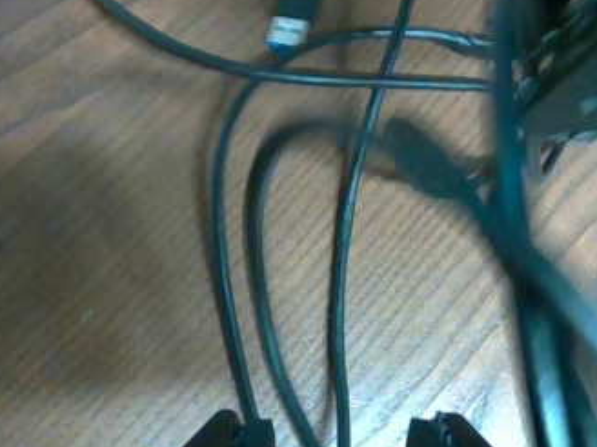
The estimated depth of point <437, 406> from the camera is 215 millimetres.
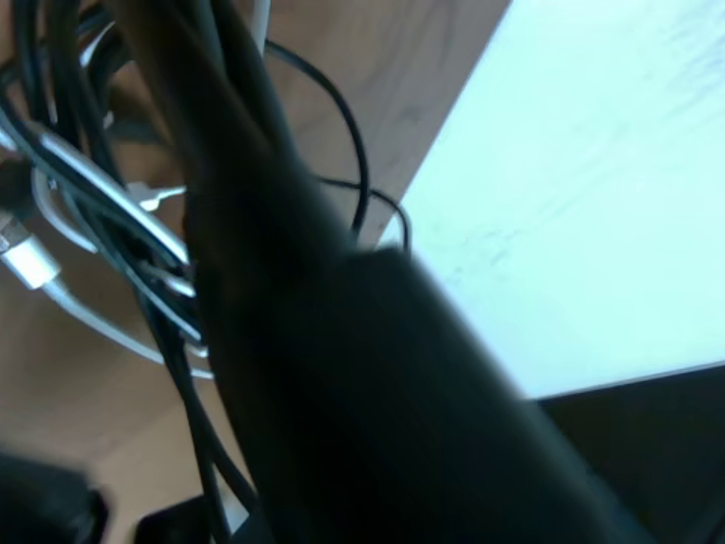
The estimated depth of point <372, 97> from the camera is 372 millimetres.
